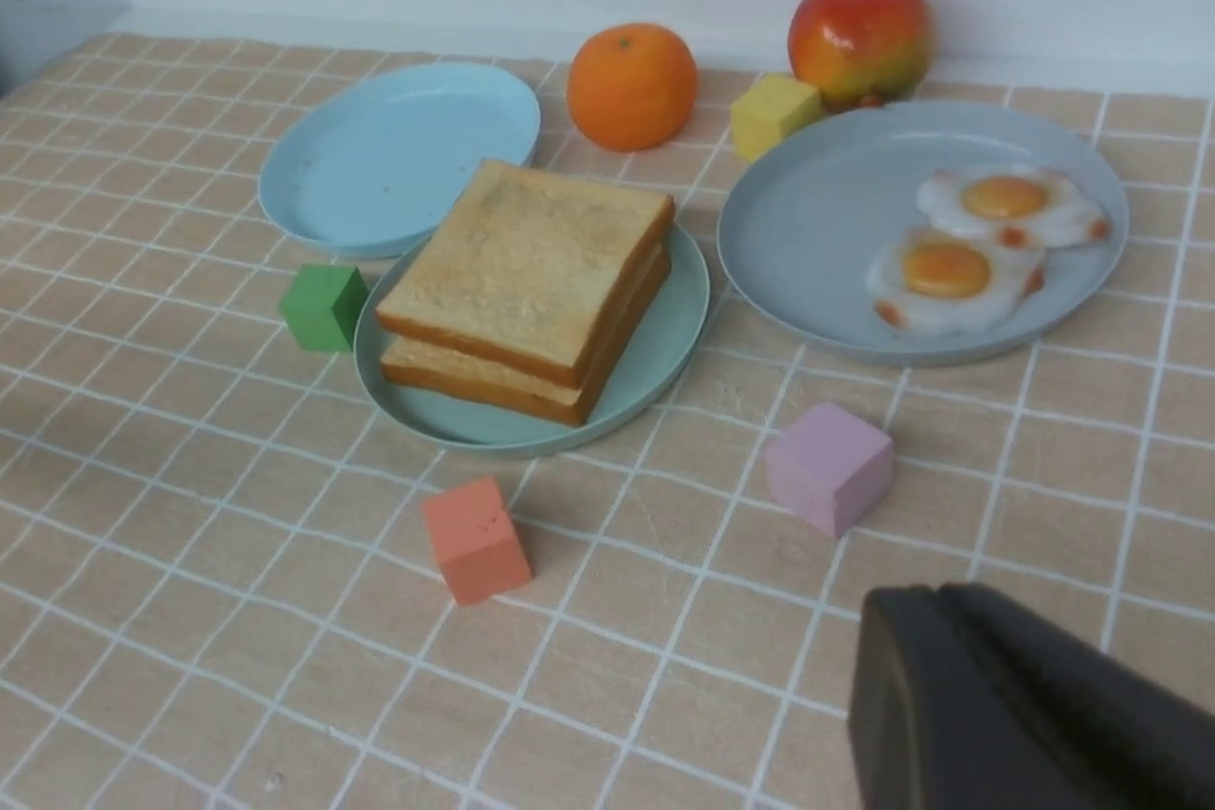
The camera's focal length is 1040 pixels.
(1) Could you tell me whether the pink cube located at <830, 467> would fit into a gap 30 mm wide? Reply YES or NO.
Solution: NO
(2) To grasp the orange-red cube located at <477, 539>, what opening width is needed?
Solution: 35 mm
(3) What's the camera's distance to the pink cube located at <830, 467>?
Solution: 408 mm
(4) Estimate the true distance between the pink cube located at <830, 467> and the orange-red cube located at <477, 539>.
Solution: 143 mm
